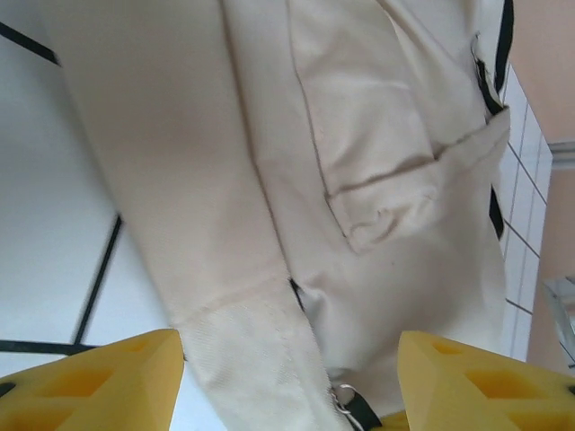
Operator: Point (162, 361) is how far from the camera? Use centimeters. A rough figure will do.
Robot: 8cm
Operator: Please tell me the depth of point (110, 232) as seen from the camera. Use centimeters. A rough figure will do.
Robot: 14cm
Operator: For this image, determine the depth of point (225, 232). Use centimeters. A rough figure will do.
Robot: 15cm
Operator: If I drew a straight line from point (47, 189) to point (162, 361), how long would it be? Use centimeters. A rough figure will do.
Robot: 8cm
Operator: What distance separates point (47, 189) from the camera? Use centimeters. A rough figure will do.
Robot: 13cm
Operator: Work out which of point (545, 83) and point (542, 297) is closer to the camera.
Robot: point (545, 83)
Operator: Kindly provide the distance between point (110, 232) and point (560, 380). Use centimeters. A rough figure will do.
Robot: 14cm
